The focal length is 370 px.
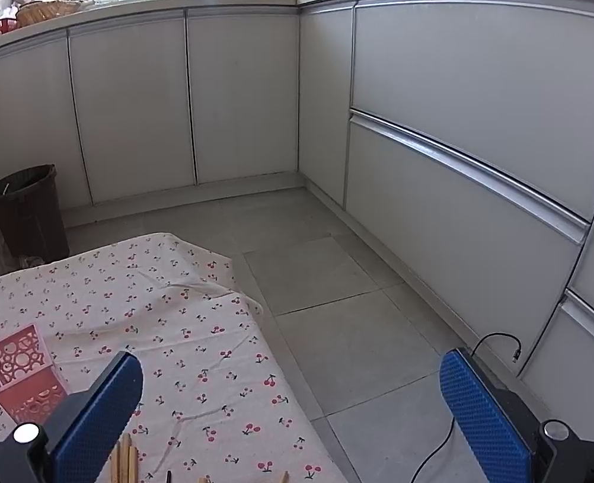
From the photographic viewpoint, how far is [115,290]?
0.501 metres

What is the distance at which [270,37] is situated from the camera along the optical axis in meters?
1.145

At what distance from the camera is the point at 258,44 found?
114.7 cm

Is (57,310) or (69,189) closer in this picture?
(57,310)

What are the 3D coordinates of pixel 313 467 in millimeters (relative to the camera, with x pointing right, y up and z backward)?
(16, -208, -291)

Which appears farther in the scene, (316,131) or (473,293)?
(316,131)

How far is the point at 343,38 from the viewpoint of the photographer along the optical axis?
923 mm

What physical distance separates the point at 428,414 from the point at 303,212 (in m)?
0.873

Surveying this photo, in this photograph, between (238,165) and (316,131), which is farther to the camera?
(238,165)

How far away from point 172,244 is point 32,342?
33.5 cm

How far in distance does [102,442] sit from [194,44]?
126.0cm

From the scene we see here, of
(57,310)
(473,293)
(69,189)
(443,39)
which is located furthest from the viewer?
(69,189)

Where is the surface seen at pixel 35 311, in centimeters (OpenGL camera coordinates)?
(-39.7, -10.3, -44.5)

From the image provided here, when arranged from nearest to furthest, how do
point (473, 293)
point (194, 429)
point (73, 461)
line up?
point (73, 461) < point (194, 429) < point (473, 293)

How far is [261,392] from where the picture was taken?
1.212 feet

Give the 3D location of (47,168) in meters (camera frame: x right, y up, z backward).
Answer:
(-0.833, 0.252, -1.002)

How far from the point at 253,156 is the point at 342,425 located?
3.402ft

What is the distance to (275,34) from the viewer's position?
1.146 meters

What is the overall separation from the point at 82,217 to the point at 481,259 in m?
1.298

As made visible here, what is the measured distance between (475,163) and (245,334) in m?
0.496

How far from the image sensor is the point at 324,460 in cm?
29.9

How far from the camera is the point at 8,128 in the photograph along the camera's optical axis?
0.923 meters

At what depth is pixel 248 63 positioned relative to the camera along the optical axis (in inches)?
46.03
